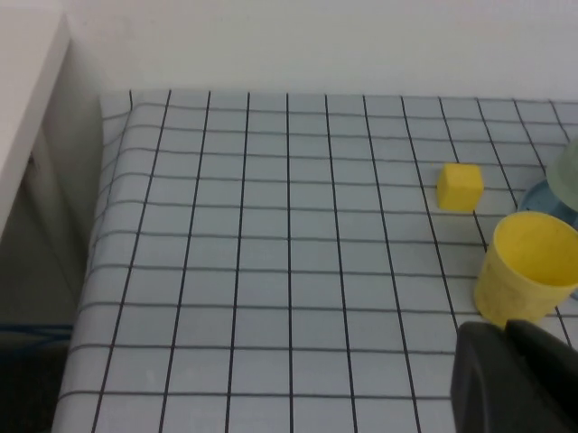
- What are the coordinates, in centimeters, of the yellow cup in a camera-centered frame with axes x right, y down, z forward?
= [19.4, 5.3, 46.0]
